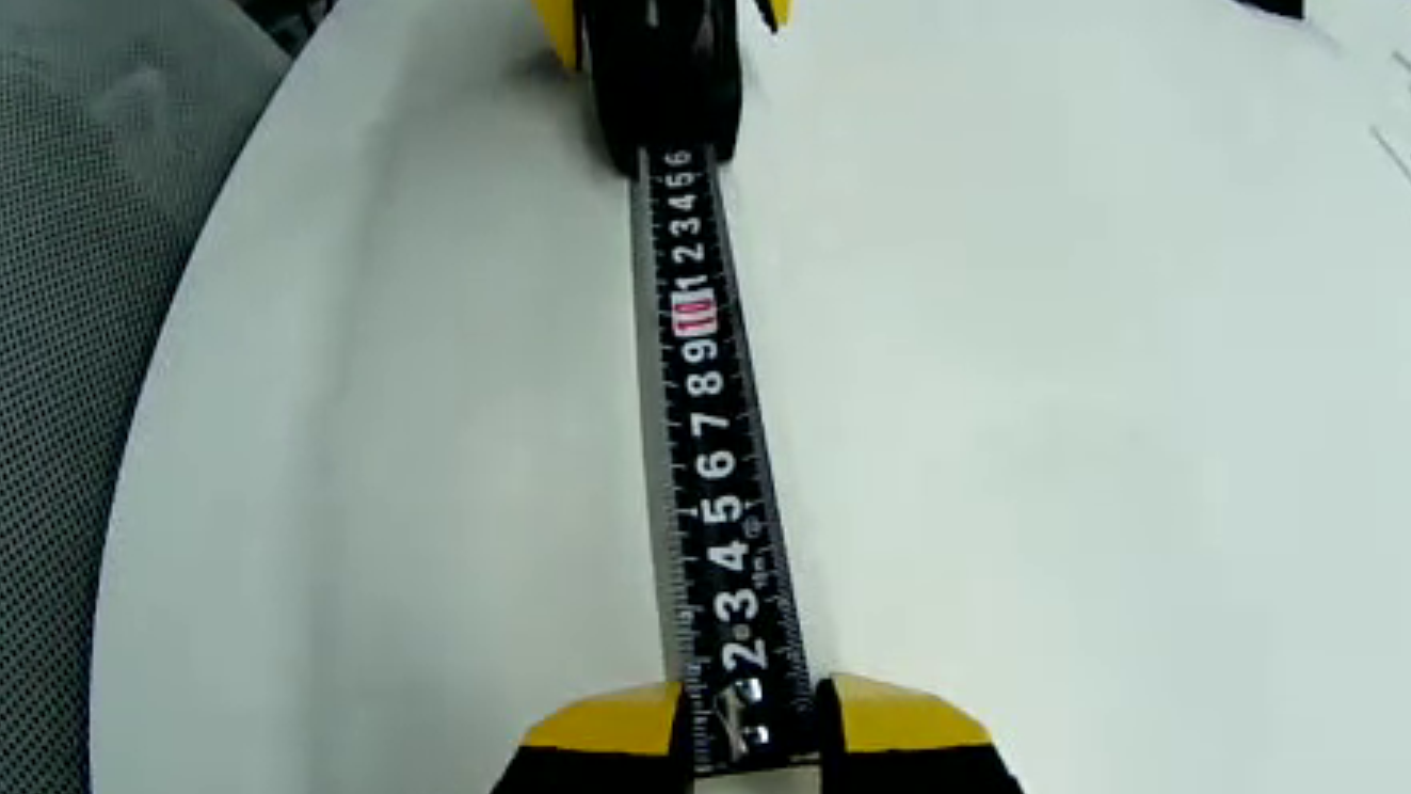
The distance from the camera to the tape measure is 4.8 inches.
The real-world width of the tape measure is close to 1.0 inches.
